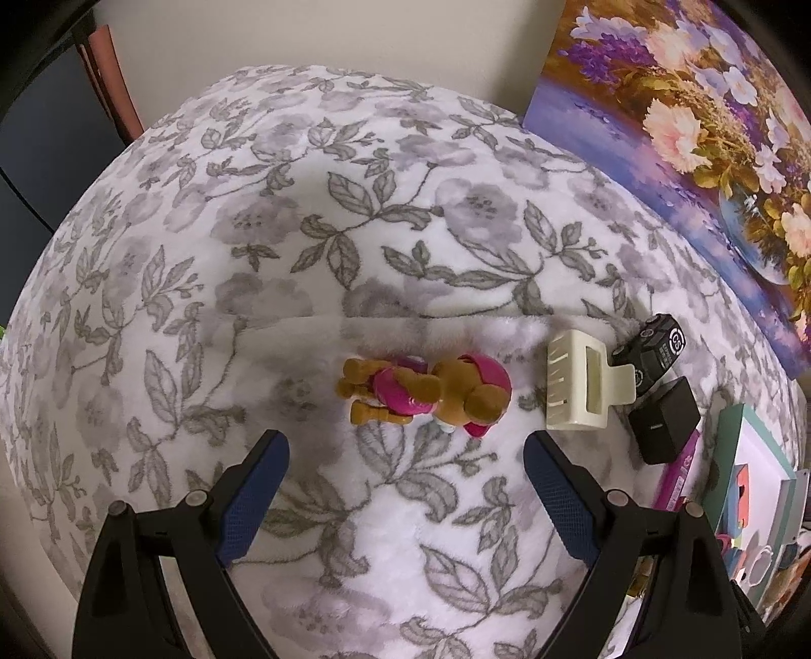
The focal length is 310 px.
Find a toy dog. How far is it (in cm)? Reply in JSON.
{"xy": [469, 392], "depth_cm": 13.1}
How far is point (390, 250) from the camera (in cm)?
19.4
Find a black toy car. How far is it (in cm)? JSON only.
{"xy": [660, 341], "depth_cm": 15.3}
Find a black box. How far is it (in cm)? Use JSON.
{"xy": [665, 422], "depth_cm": 13.6}
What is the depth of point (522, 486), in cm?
15.2
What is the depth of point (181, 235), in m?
0.193
